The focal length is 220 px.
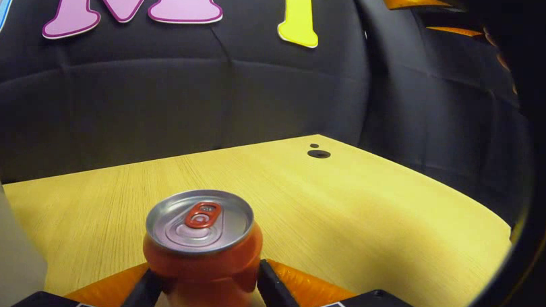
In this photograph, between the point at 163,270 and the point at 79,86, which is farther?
the point at 79,86

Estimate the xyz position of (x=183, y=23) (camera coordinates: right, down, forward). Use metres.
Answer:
(-0.150, -0.296, 0.327)

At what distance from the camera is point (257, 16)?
0.405 m

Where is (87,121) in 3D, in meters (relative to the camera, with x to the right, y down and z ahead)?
(-0.356, -0.081, 0.303)

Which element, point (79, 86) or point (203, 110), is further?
point (203, 110)

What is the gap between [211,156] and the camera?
1.548 feet

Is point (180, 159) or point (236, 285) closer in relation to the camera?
point (236, 285)

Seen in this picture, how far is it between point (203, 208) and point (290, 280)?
7.4 cm

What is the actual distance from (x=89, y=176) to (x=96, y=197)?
0.346ft

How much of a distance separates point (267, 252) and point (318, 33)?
1.971ft

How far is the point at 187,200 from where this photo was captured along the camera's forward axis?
0.388ft

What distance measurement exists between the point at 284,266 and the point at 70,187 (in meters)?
0.422

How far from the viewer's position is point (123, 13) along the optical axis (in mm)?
244

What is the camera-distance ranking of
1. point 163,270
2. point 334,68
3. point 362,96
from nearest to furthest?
point 163,270 < point 334,68 < point 362,96

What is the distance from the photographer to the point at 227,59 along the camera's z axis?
1.371ft

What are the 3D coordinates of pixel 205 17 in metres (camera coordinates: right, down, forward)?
(-0.110, -0.317, 0.343)

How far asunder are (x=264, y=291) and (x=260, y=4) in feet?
1.856

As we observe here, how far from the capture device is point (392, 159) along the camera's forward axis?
2.325 feet

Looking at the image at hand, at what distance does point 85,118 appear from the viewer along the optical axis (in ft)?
0.976

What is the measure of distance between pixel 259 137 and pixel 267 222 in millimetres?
333

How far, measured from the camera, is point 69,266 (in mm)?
123

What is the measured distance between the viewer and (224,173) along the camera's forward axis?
15.82 inches

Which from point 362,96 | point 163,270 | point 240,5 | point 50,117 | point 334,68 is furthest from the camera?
point 362,96
